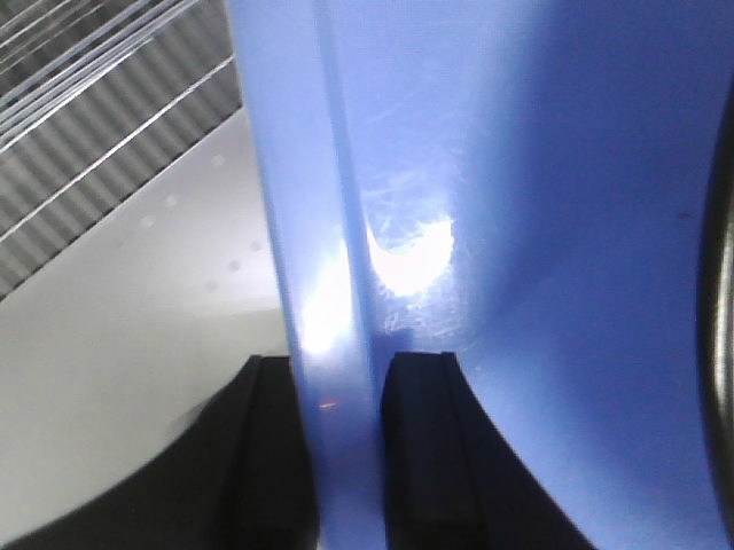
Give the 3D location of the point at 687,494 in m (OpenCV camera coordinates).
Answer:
(0.091, 0.066, 0.155)

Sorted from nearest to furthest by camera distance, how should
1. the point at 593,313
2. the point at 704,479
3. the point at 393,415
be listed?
the point at 393,415 < the point at 704,479 < the point at 593,313

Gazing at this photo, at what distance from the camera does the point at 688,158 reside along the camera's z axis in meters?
0.15

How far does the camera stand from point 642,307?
168 mm

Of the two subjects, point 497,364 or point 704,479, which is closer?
point 704,479

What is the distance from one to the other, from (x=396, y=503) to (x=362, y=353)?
0.02 metres

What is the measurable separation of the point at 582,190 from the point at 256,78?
12.3cm

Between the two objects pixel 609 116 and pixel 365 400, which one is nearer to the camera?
pixel 365 400

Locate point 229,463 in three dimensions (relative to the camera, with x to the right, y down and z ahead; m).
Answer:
(-0.016, 0.027, 0.073)

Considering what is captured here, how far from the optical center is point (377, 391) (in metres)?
0.10

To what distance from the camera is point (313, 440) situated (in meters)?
0.09

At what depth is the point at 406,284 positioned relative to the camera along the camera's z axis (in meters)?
0.15

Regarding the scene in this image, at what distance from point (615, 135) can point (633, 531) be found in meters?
0.11

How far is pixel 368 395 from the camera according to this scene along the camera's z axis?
8.9 centimetres

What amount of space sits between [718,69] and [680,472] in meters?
0.11

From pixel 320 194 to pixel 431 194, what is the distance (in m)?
0.09

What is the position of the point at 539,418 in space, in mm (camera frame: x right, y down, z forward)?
(58, 53, 179)

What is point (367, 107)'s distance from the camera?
0.484 ft

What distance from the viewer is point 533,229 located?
7.14 inches

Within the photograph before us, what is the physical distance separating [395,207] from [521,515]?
102 millimetres

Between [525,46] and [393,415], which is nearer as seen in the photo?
[393,415]

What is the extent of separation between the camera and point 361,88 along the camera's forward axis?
0.478 feet

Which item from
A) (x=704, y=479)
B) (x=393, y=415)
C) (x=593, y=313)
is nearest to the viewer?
(x=393, y=415)
